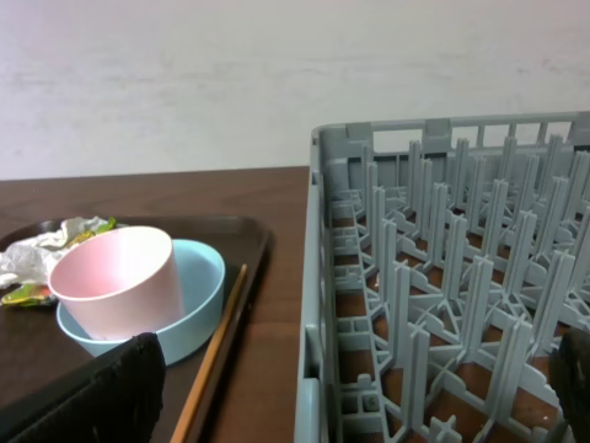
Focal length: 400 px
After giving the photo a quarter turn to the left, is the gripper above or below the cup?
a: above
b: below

a

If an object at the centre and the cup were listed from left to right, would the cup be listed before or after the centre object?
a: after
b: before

b

